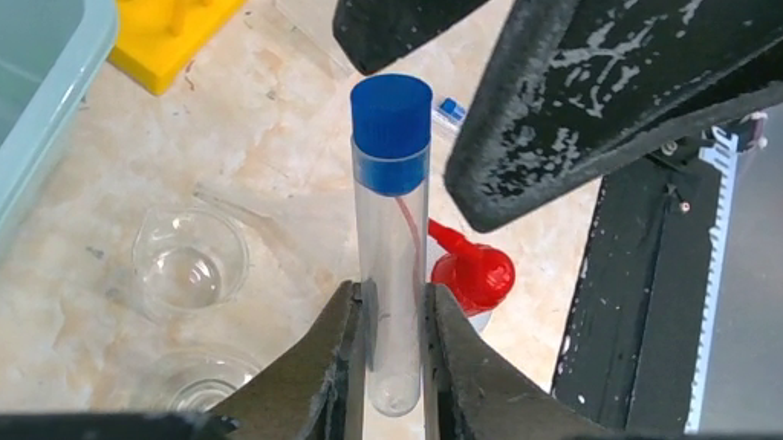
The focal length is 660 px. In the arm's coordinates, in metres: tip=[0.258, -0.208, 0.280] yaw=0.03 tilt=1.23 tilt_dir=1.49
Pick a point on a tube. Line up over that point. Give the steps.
Tube: pixel (390, 95)
Where the gripper would land: (394, 302)
Error right in the image ≈ -0.017 m
Error up in the image ≈ 0.021 m
Image right, in the arm's axes = (cos(yaw), sin(yaw)) = (cos(0.03), sin(0.03)) = (1.000, 0.030)
Image up, in the arm's axes = (-sin(yaw), cos(yaw)) = (-0.030, 1.000)
Move = error right × image right + error up × image up = -0.017 × (1.000, 0.030) + 0.021 × (-0.030, 1.000) = (-0.018, 0.020) m
New position = tip + move = (0.258, -0.208) + (-0.018, 0.020) = (0.240, -0.188) m
Distance to move = √((-0.018)² + 0.020²) = 0.027 m
Lined up already (within 0.02 m)? 0.027 ≥ 0.02, so no
